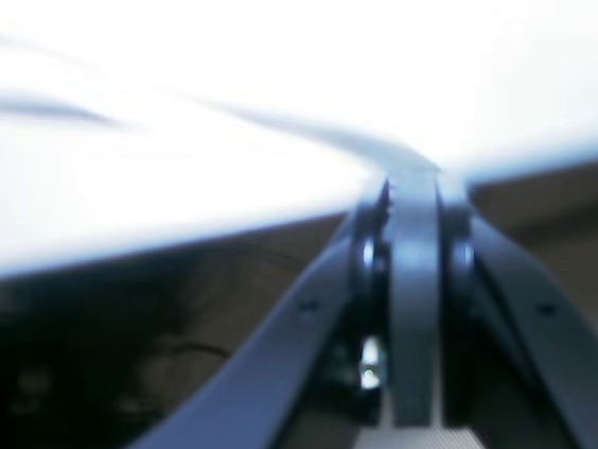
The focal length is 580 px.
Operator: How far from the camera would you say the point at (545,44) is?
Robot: Looks like 19.0 centimeters.
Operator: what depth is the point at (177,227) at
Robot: I'd say 16.4 centimeters.
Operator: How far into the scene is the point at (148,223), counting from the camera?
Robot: The depth is 16.3 centimeters.
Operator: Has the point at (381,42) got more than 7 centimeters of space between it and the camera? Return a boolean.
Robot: True
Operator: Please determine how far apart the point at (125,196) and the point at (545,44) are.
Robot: Roughly 14.1 centimeters in a straight line.
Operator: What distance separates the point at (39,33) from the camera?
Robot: About 16.8 centimeters.
